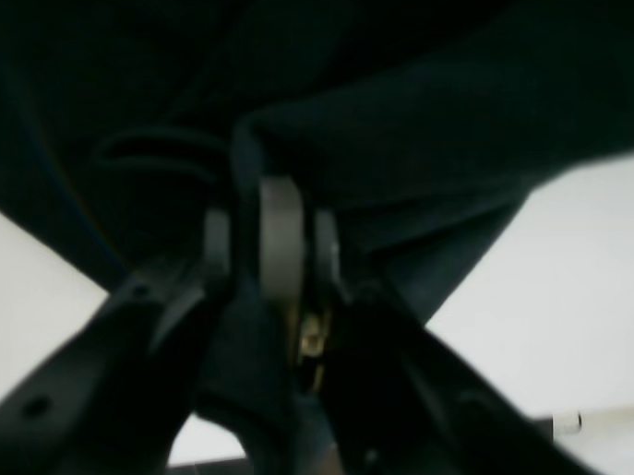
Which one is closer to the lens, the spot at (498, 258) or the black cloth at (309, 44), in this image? black cloth at (309, 44)
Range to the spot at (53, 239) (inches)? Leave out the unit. 6
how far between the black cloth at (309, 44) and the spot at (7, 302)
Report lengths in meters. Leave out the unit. 0.13
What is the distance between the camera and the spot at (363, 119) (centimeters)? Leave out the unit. 12
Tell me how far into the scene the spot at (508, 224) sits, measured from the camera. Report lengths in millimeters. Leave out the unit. 144
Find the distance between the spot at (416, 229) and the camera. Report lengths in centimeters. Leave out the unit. 14
